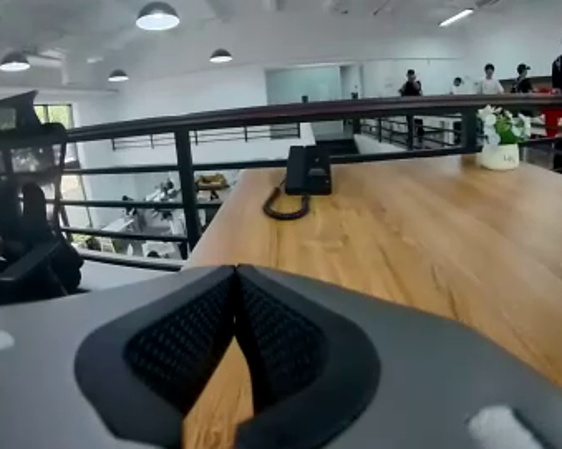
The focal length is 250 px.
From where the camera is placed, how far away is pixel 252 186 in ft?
2.410

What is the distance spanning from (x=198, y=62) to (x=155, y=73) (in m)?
1.192

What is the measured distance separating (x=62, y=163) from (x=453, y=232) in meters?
1.144

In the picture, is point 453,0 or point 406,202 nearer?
point 406,202

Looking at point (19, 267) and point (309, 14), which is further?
point (309, 14)

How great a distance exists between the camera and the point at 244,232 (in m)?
0.478

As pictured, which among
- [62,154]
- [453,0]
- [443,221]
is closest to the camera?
[443,221]

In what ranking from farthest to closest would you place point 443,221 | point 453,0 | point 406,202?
point 453,0 > point 406,202 > point 443,221

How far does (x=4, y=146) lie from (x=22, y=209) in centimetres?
26.9

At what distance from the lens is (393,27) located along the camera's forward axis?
4.748 meters

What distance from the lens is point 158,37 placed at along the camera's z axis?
4546 millimetres

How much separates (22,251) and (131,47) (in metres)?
6.571

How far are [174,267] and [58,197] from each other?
721 millimetres

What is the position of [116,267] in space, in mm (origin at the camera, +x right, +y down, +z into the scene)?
(-896, 292, 1277)

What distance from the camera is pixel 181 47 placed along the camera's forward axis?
187.04 inches

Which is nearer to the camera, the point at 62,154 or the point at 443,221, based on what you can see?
the point at 443,221

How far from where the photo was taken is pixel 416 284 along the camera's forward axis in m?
0.330

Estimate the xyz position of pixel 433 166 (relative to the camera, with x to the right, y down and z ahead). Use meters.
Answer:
(0.518, -0.165, 0.795)

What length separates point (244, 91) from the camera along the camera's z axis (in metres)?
5.419

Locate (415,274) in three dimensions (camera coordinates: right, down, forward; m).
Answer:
(0.182, 0.074, 0.347)

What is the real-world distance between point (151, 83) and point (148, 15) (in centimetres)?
394.2

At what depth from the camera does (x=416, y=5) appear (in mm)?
4176

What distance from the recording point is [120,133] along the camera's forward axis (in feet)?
3.010
